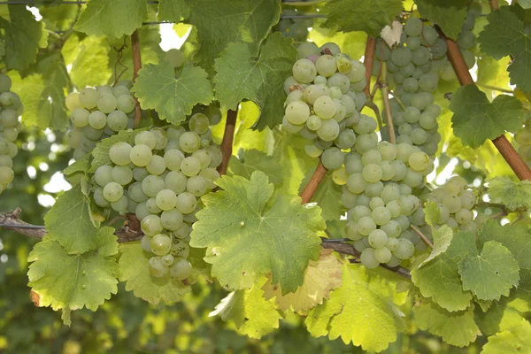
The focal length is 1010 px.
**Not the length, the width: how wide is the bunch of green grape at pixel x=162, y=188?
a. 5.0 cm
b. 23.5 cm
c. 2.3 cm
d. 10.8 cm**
d.

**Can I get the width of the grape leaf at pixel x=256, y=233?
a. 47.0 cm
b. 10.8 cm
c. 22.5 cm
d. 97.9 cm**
b.

